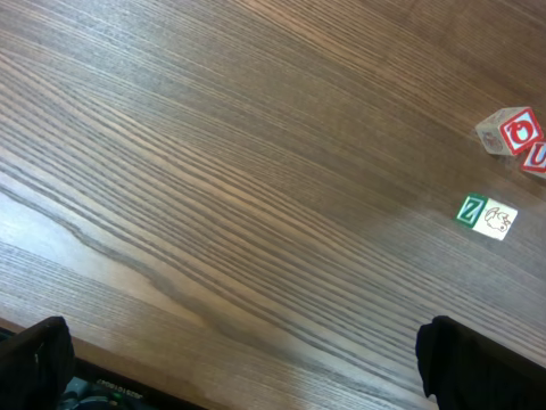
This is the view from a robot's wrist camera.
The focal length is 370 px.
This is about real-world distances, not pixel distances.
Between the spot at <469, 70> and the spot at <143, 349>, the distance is 39.2 centimeters.
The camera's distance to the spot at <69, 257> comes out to 32.5 centimeters.
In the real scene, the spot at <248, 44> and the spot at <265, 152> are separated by 8.9 centimeters, point to point.
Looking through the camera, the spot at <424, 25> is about 31.7 centimeters away.
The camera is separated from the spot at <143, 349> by 35.0 centimeters.
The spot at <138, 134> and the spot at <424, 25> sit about 26.0 centimeters from each other.
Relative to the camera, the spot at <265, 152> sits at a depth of 32.4 centimeters.
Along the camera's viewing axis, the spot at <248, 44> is 30.5 centimeters out.
